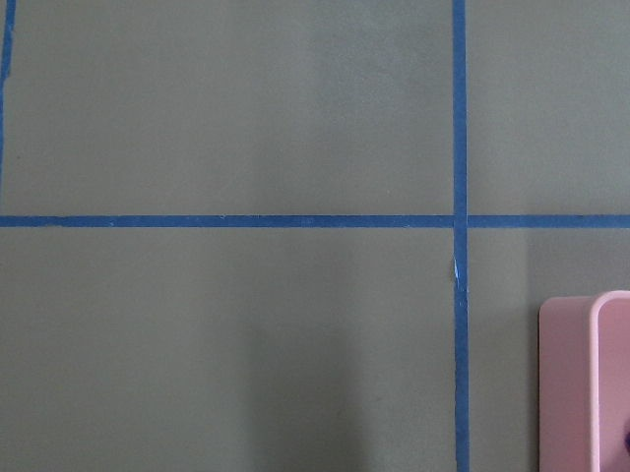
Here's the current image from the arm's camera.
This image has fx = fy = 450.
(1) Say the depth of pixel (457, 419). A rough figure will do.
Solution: 0.35 metres
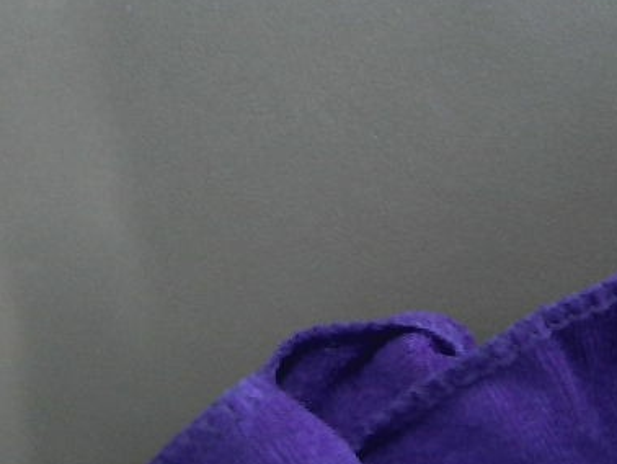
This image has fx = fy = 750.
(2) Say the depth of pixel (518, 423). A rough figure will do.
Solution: 0.15 metres
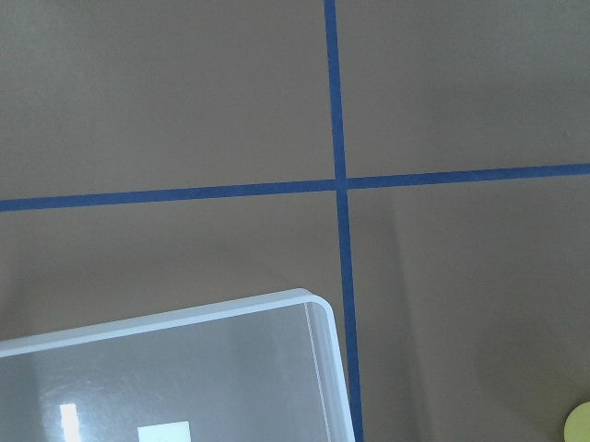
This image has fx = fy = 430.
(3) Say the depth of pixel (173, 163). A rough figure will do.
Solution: 0.38 metres
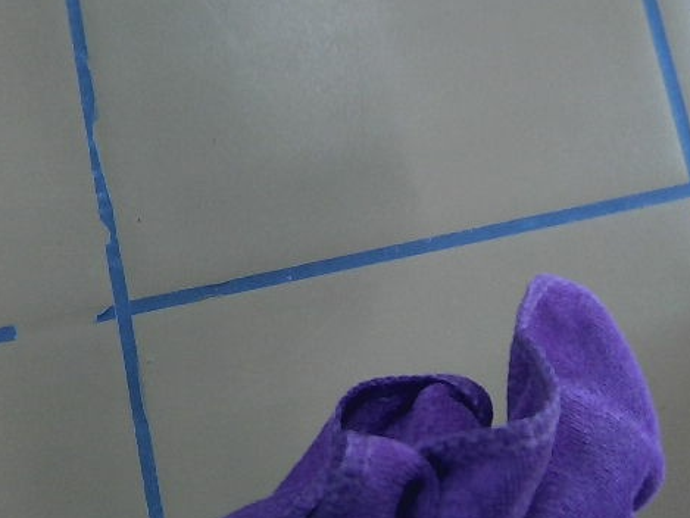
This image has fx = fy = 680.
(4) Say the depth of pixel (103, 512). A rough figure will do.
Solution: 0.44 metres
